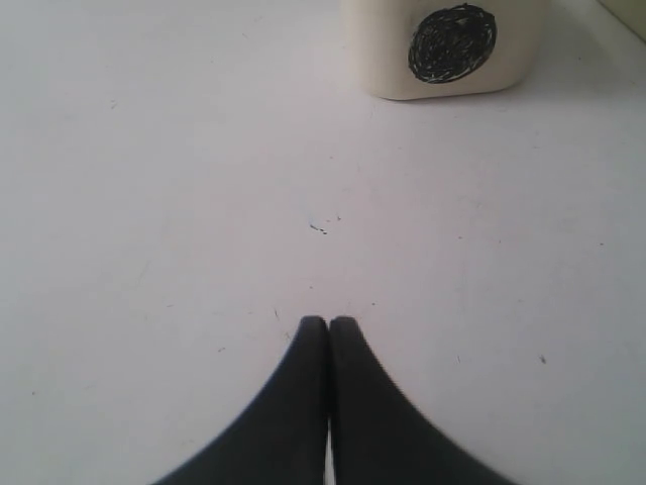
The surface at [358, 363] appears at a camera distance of 9cm.
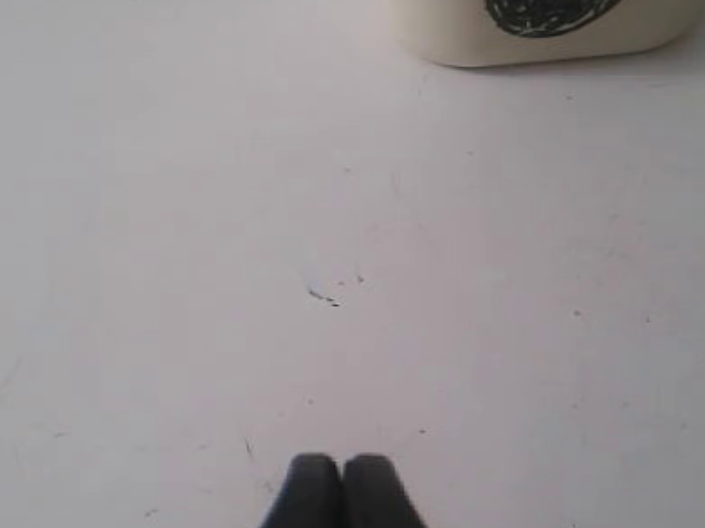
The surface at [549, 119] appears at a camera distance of 40cm.
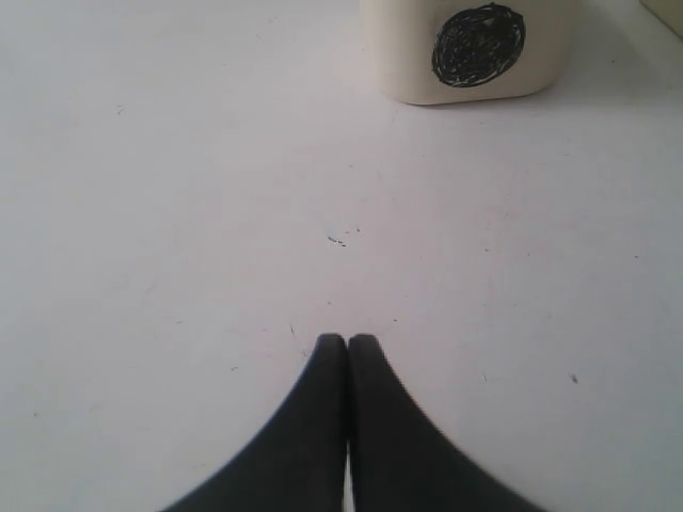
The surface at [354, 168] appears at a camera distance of 38cm.
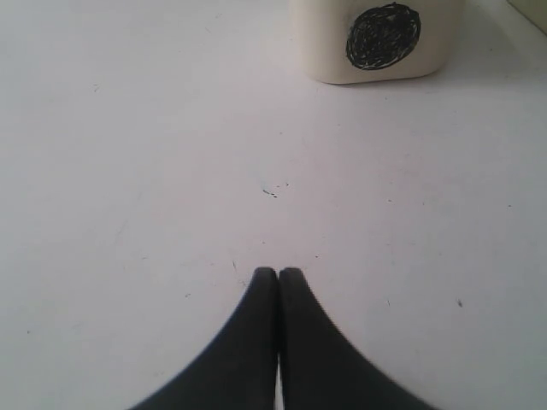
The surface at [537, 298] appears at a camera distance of 25cm.
